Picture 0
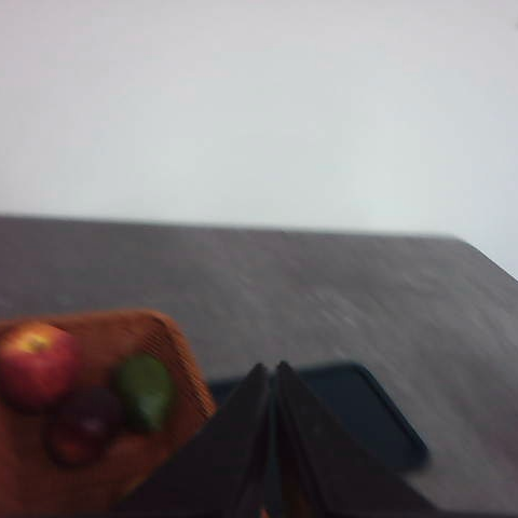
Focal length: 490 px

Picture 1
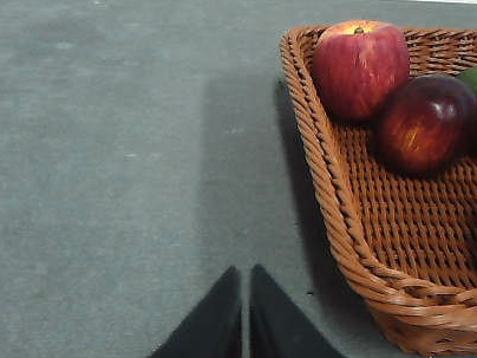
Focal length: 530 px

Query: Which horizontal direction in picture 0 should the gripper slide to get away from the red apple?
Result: right
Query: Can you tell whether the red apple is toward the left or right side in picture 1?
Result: right
